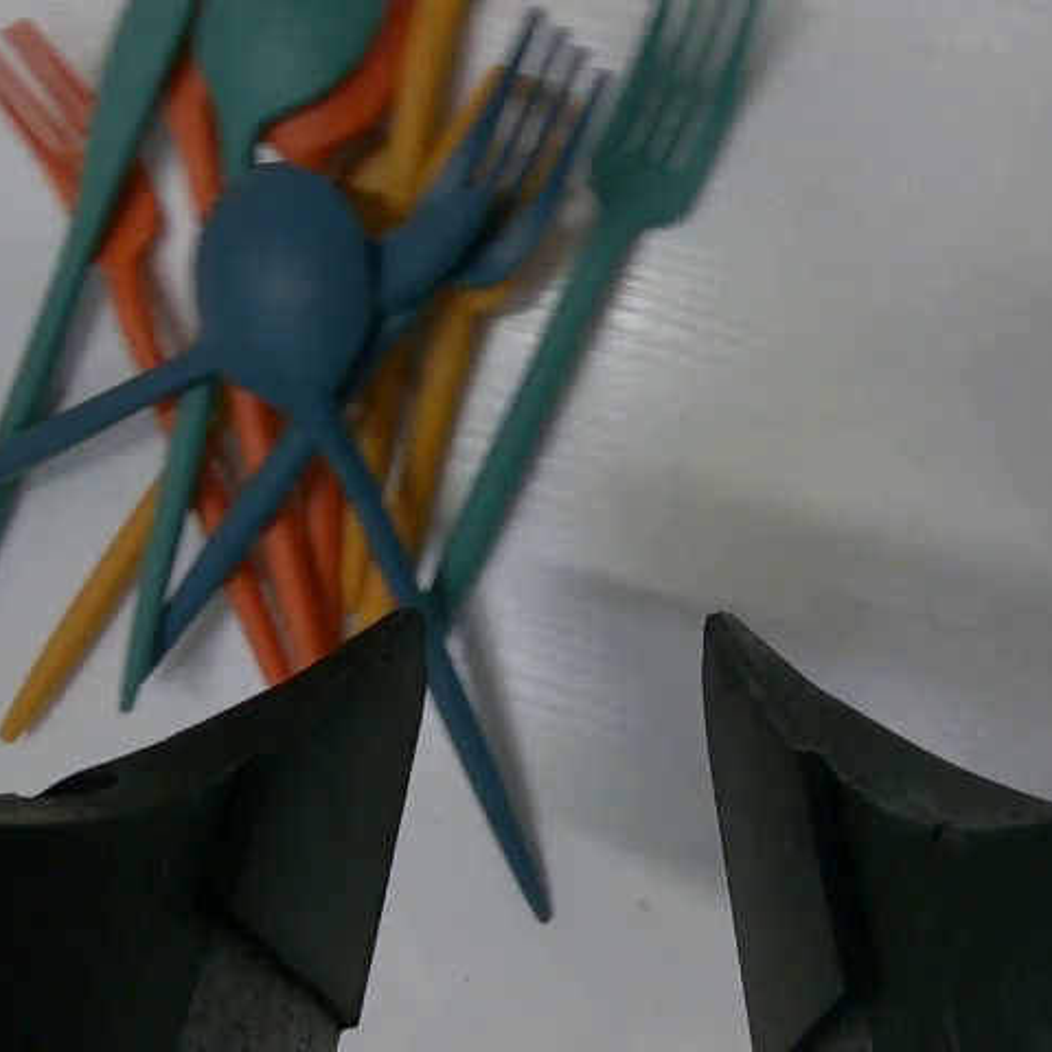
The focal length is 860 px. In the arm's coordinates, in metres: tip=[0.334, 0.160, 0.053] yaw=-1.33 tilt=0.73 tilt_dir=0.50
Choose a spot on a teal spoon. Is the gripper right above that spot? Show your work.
Teal spoon: at (128, 104)
Spot straight below the gripper: (605, 580)
Error right in the image ≈ -0.098 m
Error up in the image ≈ 0.098 m
Image right, in the arm's axes = (cos(yaw), sin(yaw)) = (cos(-1.33), sin(-1.33)) = (0.238, -0.971)
Image up, in the arm's axes = (-sin(yaw), cos(yaw)) = (0.971, 0.238)
Move = error right · image right + error up · image up = -0.098 · (0.238, -0.971) + 0.098 · (0.971, 0.238) = (0.072, 0.118) m
Target = tip + move = (0.334, 0.160) + (0.072, 0.118) = (0.406, 0.278) m
Length of the move = √(0.072² + 0.118²) = 0.138 m
Lined up (within 0.02 m)? 0.138 ≥ 0.02, so no
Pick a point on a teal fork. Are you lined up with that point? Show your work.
Teal fork: at (654, 154)
Spot straight below the gripper: (605, 580)
Error right in the image ≈ 0.011 m
Error up in the image ≈ 0.085 m
Image right, in the arm's axes = (cos(yaw), sin(yaw)) = (cos(-1.33), sin(-1.33)) = (0.238, -0.971)
Image up, in the arm's axes = (-sin(yaw), cos(yaw)) = (0.971, 0.238)
Move = error right · image right + error up · image up = 0.011 · (0.238, -0.971) + 0.085 · (0.971, 0.238) = (0.085, 0.010) m
Target = tip + move = (0.334, 0.160) + (0.085, 0.010) = (0.419, 0.170) m
Length of the move = √(0.085² + 0.010²) = 0.086 m
Lined up (within 0.02 m)? 0.086 ≥ 0.02, so no
